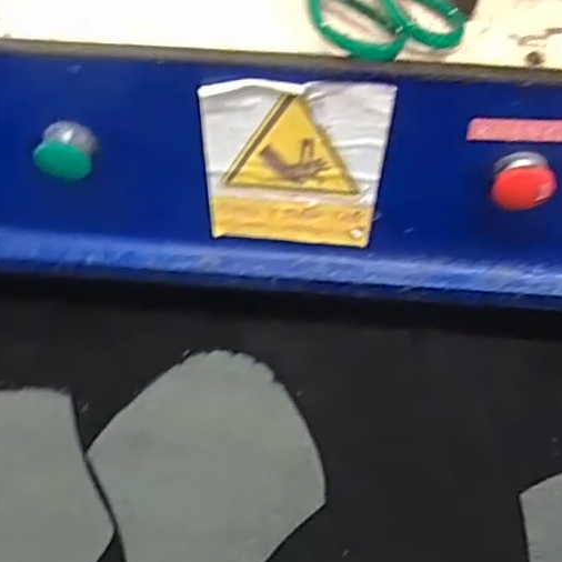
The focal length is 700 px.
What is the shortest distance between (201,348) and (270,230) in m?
0.161

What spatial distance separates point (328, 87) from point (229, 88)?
0.211 feet

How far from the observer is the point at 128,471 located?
23.91 inches

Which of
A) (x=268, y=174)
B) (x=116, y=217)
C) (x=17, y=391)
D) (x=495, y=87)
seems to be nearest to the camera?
(x=495, y=87)

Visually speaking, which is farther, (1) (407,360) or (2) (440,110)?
(1) (407,360)

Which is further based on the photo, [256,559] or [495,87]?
[256,559]

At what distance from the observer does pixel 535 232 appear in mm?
555

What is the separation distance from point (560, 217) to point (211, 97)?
0.285 m

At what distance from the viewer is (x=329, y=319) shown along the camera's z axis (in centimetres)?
69.1

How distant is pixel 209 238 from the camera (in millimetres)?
585

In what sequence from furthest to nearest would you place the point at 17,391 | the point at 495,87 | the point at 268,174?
1. the point at 17,391
2. the point at 268,174
3. the point at 495,87

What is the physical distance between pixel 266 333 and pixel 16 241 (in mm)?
246

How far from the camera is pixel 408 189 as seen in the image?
0.524 metres

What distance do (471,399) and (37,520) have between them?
15.66 inches

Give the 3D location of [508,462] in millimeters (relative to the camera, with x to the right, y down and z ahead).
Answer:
(205, 164, 630)

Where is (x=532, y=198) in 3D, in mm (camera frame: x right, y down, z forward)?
(174, -57, 481)

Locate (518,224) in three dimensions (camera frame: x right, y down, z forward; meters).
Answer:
(0.188, -0.044, 0.551)

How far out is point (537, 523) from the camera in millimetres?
580

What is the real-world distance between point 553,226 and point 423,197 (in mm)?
110

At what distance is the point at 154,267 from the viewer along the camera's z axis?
0.591m

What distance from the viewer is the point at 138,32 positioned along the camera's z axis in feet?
1.570

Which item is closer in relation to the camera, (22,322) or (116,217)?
(116,217)

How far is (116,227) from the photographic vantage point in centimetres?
59.0
